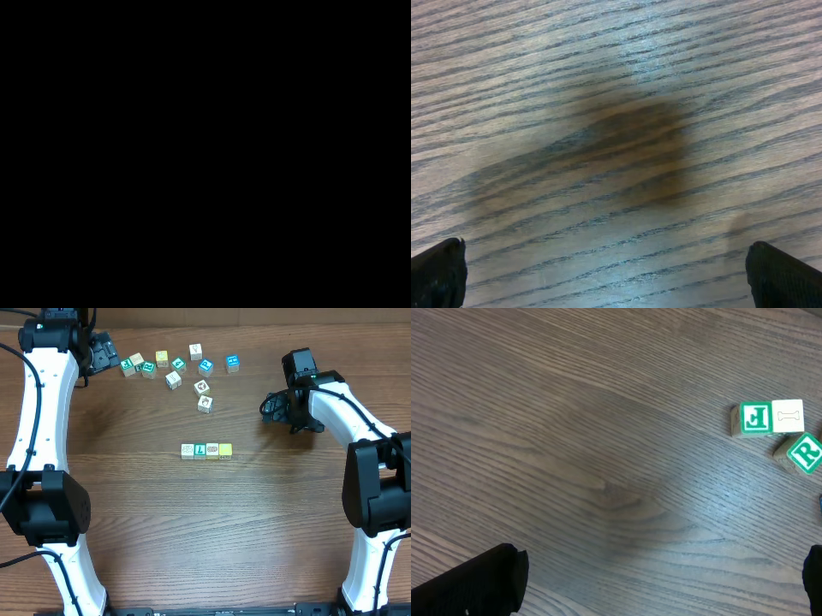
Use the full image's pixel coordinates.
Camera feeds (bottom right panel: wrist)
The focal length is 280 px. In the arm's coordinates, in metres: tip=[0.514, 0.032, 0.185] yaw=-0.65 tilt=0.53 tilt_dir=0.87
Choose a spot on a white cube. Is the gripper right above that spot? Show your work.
White cube: at (788, 417)
Where the gripper would land: (648, 509)
Offset right in the image ≈ 0.129 m
Offset up in the image ≈ 0.089 m
Image right, in the arm's axes = (cos(yaw), sin(yaw)) = (cos(-0.65), sin(-0.65)) = (0.796, -0.605)
Image up, in the arm's axes = (-sin(yaw), cos(yaw)) = (0.605, 0.796)
Move = offset right * image right + offset up * image up = 0.129 * (0.796, -0.605) + 0.089 * (0.605, 0.796) = (0.157, -0.007) m
New position = tip + move = (0.514, 0.032) + (0.157, -0.007) = (0.671, 0.025) m
Distance to move = sqrt(0.157^2 + (-0.007)^2) = 0.157 m
Lined up (within 0.02 m)? 0.157 >= 0.02, so no
